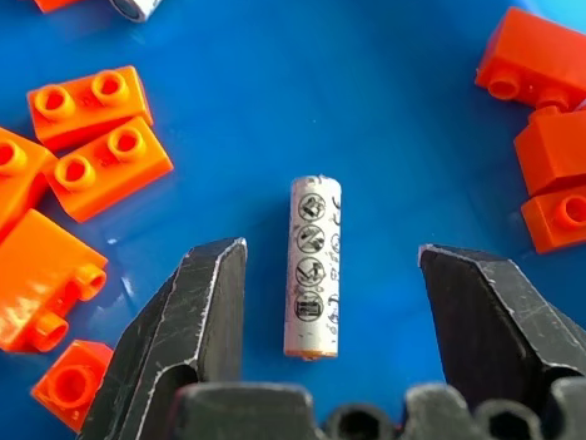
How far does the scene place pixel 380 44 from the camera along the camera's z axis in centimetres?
15.7

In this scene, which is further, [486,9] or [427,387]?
[486,9]

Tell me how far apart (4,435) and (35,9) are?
0.410 feet

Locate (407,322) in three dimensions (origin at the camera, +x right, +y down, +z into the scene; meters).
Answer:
(0.030, 0.027, 0.128)

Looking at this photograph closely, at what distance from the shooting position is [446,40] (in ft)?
0.512

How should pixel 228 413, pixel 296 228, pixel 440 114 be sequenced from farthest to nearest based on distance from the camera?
pixel 440 114, pixel 296 228, pixel 228 413

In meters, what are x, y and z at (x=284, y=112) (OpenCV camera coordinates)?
(-0.002, -0.032, 0.149)

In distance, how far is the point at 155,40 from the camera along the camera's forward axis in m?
0.156

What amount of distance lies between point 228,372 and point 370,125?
0.090m

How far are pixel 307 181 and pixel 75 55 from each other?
8.3cm

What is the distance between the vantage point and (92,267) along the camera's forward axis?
11.9 cm

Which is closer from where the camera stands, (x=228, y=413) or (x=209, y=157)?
(x=228, y=413)

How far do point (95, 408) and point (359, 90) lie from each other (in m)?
0.119

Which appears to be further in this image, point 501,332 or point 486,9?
point 486,9

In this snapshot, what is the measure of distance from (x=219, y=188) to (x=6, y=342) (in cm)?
6.4

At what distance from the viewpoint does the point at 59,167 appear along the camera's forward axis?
0.127 metres

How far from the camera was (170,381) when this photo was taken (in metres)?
0.064

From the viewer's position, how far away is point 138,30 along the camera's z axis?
0.157 meters

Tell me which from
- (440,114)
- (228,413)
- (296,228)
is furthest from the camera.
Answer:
(440,114)

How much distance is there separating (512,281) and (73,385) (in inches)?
3.60

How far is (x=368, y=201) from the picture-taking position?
0.458ft

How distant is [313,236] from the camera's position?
4.89 inches

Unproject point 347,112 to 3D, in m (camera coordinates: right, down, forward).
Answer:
(0.016, -0.032, 0.149)
